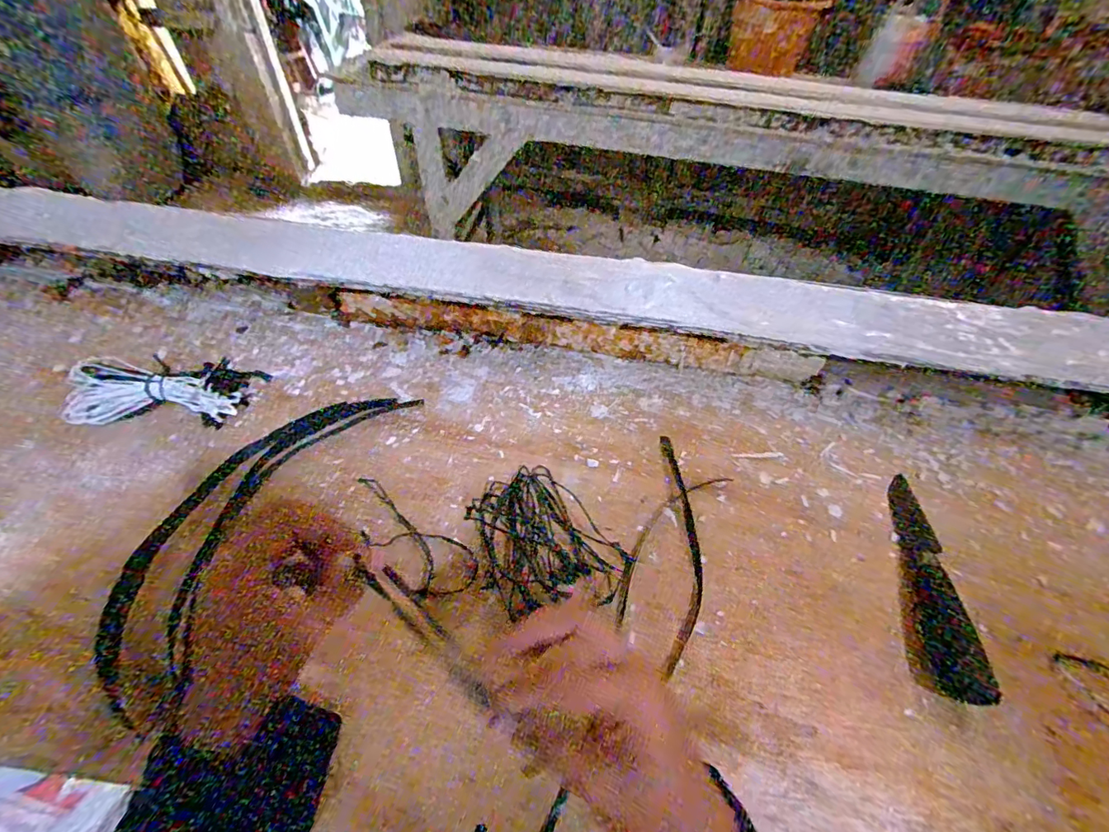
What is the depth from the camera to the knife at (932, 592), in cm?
39.8
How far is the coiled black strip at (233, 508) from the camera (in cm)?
41.0
